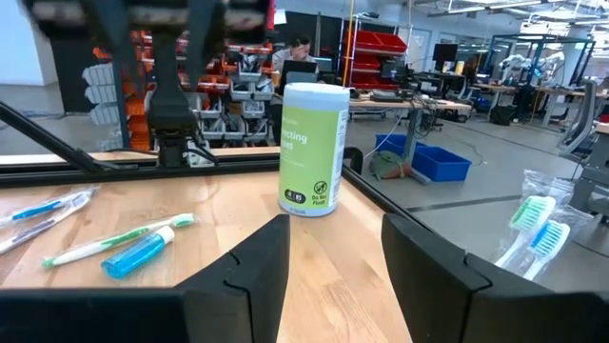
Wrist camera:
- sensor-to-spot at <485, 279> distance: 6 cm
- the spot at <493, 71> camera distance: 544 cm
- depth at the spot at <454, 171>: 308 cm
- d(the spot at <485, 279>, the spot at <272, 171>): 67 cm
